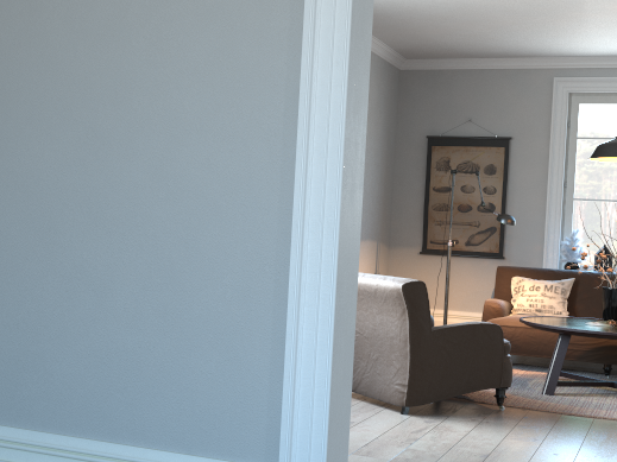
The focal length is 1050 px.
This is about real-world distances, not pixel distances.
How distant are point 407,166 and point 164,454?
24.4 feet

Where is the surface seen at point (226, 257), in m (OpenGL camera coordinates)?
(-0.25, -0.08, -3.15)

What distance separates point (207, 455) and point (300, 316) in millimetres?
525

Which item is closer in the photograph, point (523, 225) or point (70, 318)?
point (70, 318)

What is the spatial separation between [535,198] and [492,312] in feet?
5.07

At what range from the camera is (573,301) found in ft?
30.3

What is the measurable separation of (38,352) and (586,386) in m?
5.13

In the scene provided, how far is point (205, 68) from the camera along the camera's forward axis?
10.4 ft

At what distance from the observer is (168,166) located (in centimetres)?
321

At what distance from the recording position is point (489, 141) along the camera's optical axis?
1009cm

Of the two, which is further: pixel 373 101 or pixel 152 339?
pixel 373 101

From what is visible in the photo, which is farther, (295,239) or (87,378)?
(87,378)

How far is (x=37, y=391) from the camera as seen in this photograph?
11.0 ft

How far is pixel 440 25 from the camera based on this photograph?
859 centimetres

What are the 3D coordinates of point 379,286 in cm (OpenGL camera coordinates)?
(42, -33, -637)

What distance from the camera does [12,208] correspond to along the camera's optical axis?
3392mm

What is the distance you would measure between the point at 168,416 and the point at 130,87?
1.03 m

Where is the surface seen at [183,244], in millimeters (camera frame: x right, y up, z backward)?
(-380, -40, -3192)

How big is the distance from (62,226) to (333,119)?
96 centimetres

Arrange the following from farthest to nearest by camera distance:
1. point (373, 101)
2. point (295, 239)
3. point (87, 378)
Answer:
1. point (373, 101)
2. point (87, 378)
3. point (295, 239)

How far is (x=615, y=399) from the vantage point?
24.3ft

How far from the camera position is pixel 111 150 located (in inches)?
129

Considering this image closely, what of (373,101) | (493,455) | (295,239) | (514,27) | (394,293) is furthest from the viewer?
(373,101)
